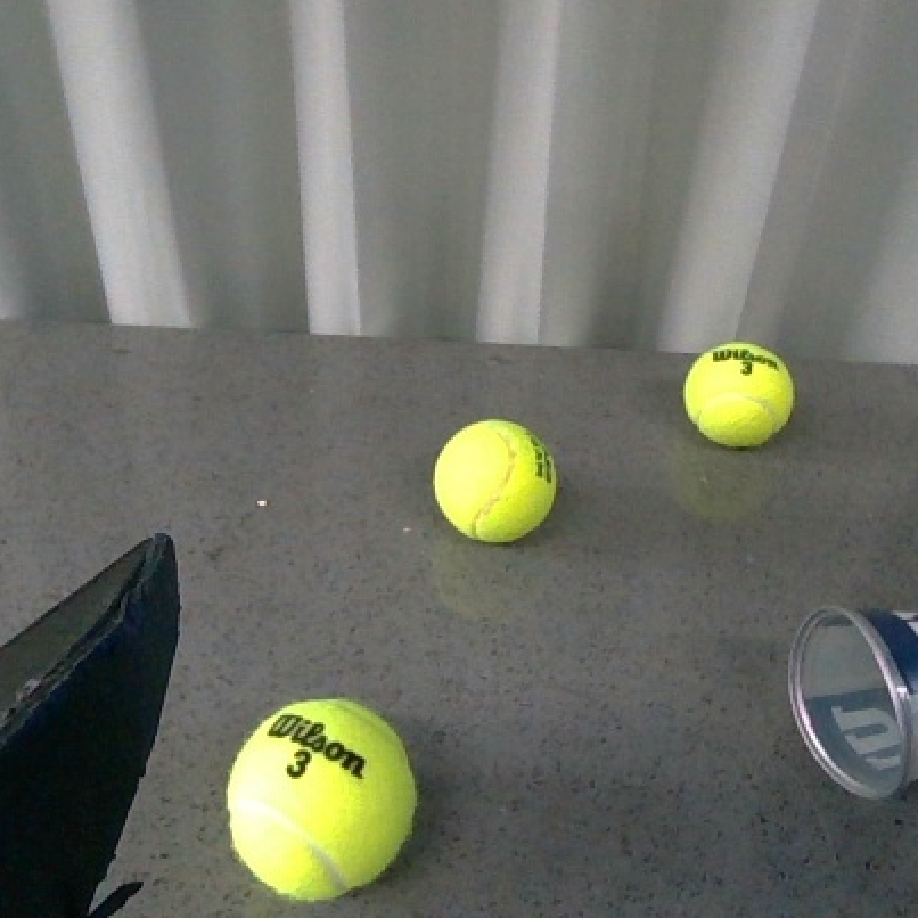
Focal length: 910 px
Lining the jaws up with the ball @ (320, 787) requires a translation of 5.6 cm to the left and 20.3 cm down.
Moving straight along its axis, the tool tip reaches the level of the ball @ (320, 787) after 12.1 cm.
